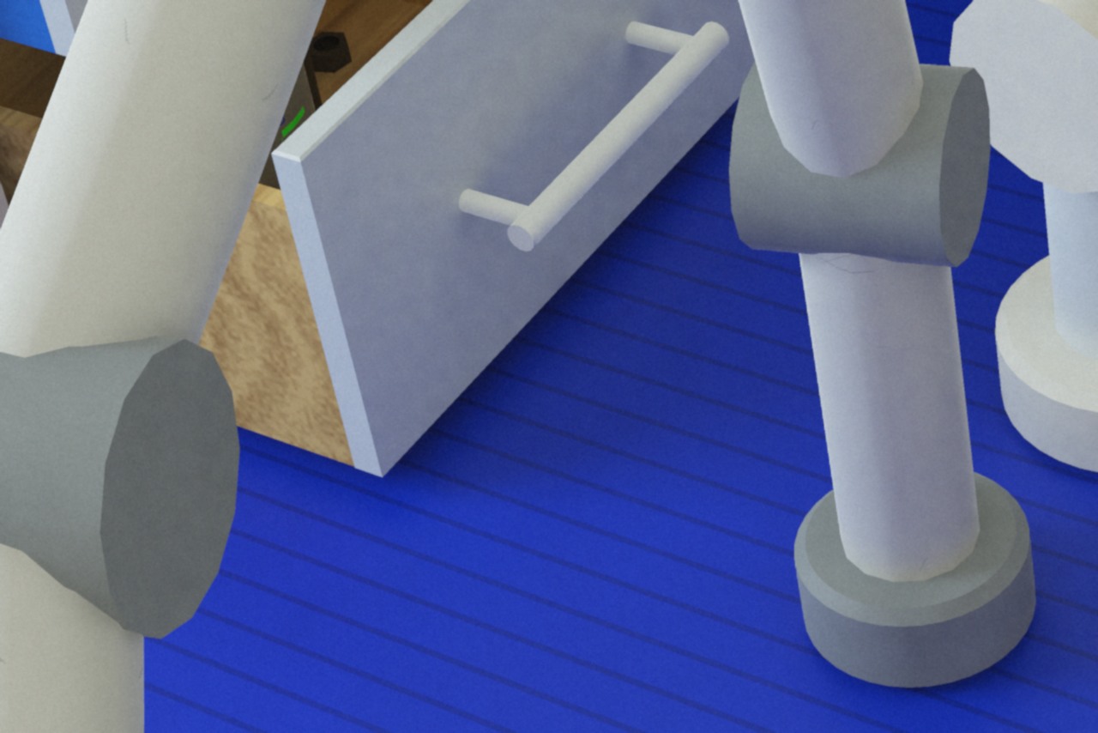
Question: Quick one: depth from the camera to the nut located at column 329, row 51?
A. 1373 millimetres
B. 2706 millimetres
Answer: A

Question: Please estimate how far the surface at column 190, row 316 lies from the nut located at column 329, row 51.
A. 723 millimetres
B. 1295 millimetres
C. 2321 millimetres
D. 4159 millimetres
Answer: A

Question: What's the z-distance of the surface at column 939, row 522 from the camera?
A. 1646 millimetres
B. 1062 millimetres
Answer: B

